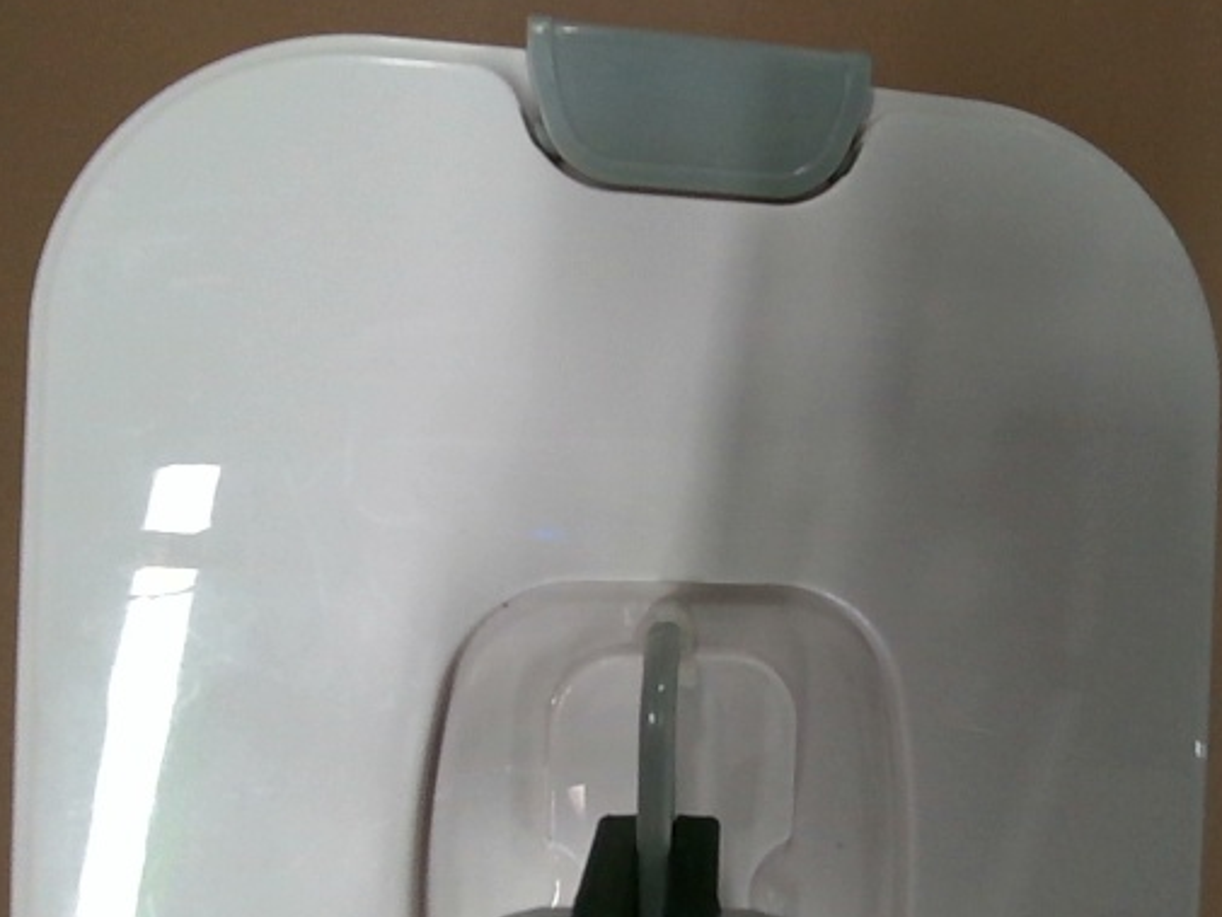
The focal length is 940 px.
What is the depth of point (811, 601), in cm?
20.8
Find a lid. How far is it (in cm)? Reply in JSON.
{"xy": [298, 414], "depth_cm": 18.7}
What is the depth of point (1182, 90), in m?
0.351
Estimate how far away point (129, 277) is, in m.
0.178
